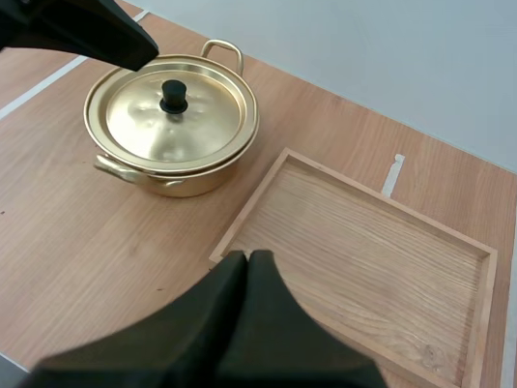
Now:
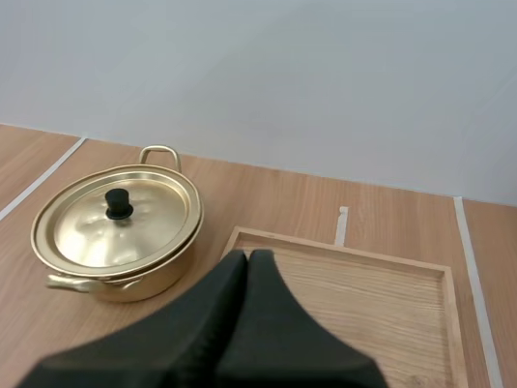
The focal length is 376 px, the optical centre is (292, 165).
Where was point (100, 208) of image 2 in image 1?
[154, 96]
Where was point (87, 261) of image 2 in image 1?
[134, 149]
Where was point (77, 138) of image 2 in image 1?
[140, 10]
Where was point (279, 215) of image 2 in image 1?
[332, 146]
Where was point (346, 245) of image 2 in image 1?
[393, 197]
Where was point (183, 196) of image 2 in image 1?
[240, 104]
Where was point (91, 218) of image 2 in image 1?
[144, 104]
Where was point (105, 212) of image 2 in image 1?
[159, 102]
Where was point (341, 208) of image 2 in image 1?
[397, 156]
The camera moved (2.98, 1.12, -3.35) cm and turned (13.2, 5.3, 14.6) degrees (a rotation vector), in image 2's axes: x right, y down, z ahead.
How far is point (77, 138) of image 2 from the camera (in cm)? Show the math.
Same point in image 1: (140, 10)
Lens distortion: small
With the camera's turn undone = (140, 10) rotated by (-13.2, -5.3, -14.6) degrees = (84, 145)
Disparity in x = 84 − 77 = 7 px, too small to triangulate
Estimated depth ≈ 62.9 cm
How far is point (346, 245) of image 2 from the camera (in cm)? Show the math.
Same point in image 1: (393, 197)
Lens distortion: small
With the camera's turn undone = (393, 197) rotated by (-13.2, -5.3, -14.6) degrees = (376, 262)
Disparity in x = 376 − 346 = 30 px
Pixels from centre = 376 − 292 = 84 px
Depth = (focal length × move right − pixels from centre × move ahead) ÷ disparity = (376 × 2.98 − 84 × (-3.35)) ÷ 30 = (1120.48 − (-281.4)) ÷ 30 = 1401.88 ÷ 30 = 46.7 cm
